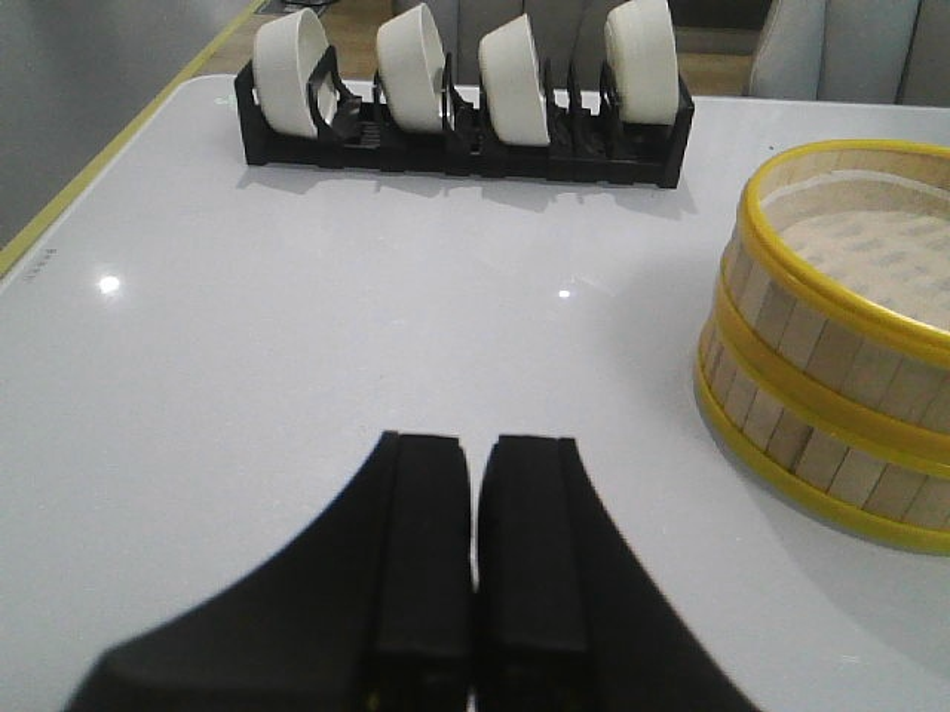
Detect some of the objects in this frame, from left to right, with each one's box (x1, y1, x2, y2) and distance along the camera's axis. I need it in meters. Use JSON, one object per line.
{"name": "black dish rack", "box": [235, 46, 695, 188], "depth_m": 0.685}
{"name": "white cup", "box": [252, 9, 337, 138], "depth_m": 0.627}
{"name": "white cup", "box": [377, 3, 445, 134], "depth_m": 0.632}
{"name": "white cup", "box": [478, 15, 549, 147], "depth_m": 0.621}
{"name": "white cup", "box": [604, 0, 678, 125], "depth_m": 0.617}
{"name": "round wooden basket", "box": [696, 141, 950, 555], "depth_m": 0.349}
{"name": "gray chair", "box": [748, 0, 950, 105], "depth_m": 0.966}

